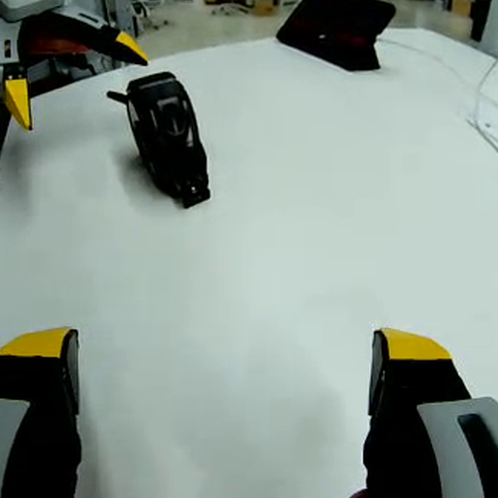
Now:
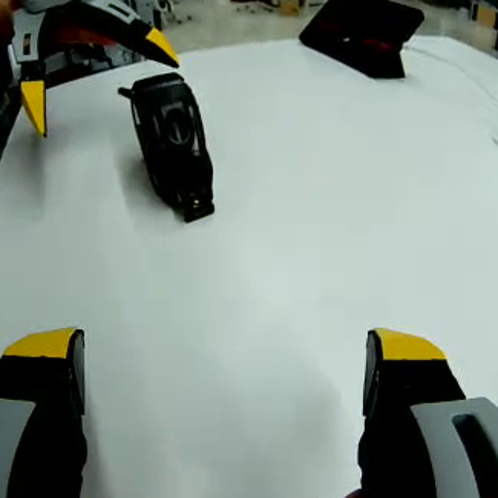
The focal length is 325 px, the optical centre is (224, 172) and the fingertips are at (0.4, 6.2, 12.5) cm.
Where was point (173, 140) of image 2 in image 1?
[171, 131]
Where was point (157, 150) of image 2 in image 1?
[154, 143]
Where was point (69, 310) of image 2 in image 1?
[75, 307]
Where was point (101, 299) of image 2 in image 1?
[105, 293]
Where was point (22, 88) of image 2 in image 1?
[7, 88]
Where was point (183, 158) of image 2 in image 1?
[178, 150]
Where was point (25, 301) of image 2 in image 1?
[35, 294]
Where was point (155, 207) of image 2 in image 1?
[153, 197]
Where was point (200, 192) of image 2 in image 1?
[196, 179]
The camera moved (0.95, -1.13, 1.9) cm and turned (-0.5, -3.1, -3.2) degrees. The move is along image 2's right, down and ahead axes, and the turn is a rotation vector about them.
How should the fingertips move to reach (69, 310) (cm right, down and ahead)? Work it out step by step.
In image 1: (75, 307)
Lens distortion: too large to triangulate
Estimated depth: about 17.6 cm
Right of the camera: about -9.8 cm
Down from the camera: about 8.7 cm
Offset = (right, down, depth) - fingertips = (-9.8, 8.7, 17.6) - (0.4, 6.2, 12.5) = (-10.2, 2.5, 5.1) cm
Between the fingers? no
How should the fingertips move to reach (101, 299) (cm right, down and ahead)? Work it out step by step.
In image 1: (105, 293)
Lens distortion: too large to triangulate
Estimated depth: about 18.4 cm
Right of the camera: about -7.7 cm
Down from the camera: about 8.0 cm
Offset = (right, down, depth) - fingertips = (-7.7, 8.0, 18.4) - (0.4, 6.2, 12.5) = (-8.1, 1.8, 5.9) cm
Between the fingers? no
